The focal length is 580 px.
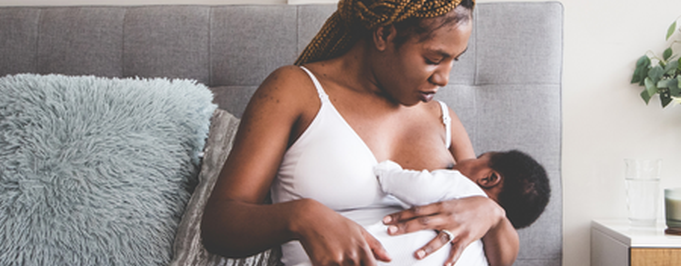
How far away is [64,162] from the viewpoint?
1.39 m

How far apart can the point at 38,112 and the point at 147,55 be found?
448 mm

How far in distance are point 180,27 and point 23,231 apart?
749 mm

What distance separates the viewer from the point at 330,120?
3.56ft

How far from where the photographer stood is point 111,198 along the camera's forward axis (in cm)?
137

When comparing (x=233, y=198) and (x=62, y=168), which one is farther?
(x=62, y=168)

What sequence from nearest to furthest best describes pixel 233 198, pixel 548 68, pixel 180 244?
1. pixel 233 198
2. pixel 180 244
3. pixel 548 68

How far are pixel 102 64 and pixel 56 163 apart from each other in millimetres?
545

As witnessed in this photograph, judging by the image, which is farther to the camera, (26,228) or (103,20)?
(103,20)

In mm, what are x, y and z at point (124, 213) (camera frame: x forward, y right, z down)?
(1363, -484, 183)

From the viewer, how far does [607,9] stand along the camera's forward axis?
1801 millimetres

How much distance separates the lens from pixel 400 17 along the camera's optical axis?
3.53 ft

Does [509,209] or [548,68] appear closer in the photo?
[509,209]

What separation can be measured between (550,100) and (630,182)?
1.08ft

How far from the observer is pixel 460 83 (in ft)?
5.68

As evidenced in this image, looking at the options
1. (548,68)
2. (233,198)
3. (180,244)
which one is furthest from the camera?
(548,68)

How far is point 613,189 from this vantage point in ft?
5.88

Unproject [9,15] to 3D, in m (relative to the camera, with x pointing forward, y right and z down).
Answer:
(1.90, -1.02, -0.36)

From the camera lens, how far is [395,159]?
1177 mm

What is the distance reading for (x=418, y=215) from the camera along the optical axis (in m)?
0.96

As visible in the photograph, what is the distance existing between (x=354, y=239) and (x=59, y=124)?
0.90 m

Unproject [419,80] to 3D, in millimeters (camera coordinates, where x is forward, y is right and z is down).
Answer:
(1115, 156, -102)

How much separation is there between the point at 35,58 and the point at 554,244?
5.50 ft
